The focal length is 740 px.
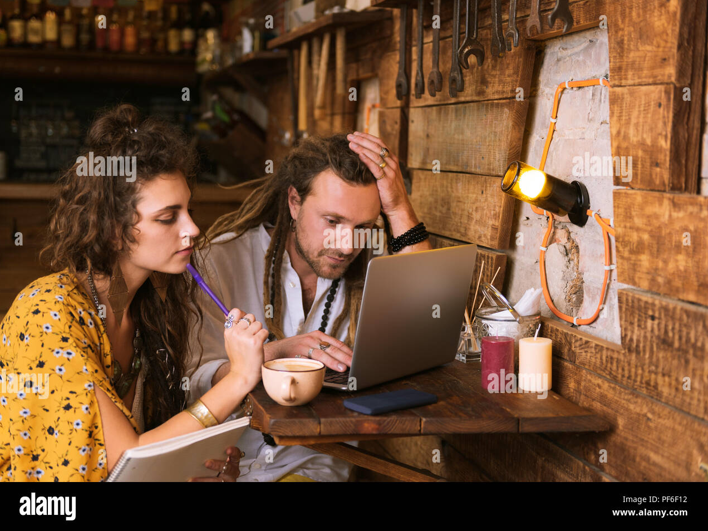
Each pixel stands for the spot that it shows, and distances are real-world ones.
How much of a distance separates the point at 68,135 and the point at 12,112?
38 cm

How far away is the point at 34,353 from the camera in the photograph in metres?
1.33

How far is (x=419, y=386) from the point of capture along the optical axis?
5.06 feet

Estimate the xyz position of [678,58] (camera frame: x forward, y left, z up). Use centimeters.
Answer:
(123, -54, 35)

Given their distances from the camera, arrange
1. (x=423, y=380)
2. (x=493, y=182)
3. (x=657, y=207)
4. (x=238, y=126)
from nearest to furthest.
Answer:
(x=657, y=207) < (x=423, y=380) < (x=493, y=182) < (x=238, y=126)

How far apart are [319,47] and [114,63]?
2155 mm

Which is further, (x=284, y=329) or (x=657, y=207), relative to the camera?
(x=284, y=329)

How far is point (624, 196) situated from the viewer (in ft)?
4.48

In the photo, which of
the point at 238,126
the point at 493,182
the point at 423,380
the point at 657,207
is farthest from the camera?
the point at 238,126

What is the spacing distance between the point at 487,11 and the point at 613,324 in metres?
0.89

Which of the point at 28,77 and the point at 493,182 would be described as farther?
the point at 28,77

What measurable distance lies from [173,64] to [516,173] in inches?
150

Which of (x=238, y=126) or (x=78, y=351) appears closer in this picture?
(x=78, y=351)

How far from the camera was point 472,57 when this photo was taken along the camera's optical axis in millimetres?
2051

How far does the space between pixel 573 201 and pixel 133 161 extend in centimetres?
94

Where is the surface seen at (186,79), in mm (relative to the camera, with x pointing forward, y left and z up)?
(4909, 1119, 1238)

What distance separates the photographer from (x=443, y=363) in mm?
1711

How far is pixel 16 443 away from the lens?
4.39 feet

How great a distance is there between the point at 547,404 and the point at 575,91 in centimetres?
69

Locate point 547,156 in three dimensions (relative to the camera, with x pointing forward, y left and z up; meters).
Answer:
(1.76, -0.46, 0.26)

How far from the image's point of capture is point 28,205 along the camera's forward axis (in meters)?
3.94

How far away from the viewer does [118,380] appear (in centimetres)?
164

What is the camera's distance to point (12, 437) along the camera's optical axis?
1.34 m
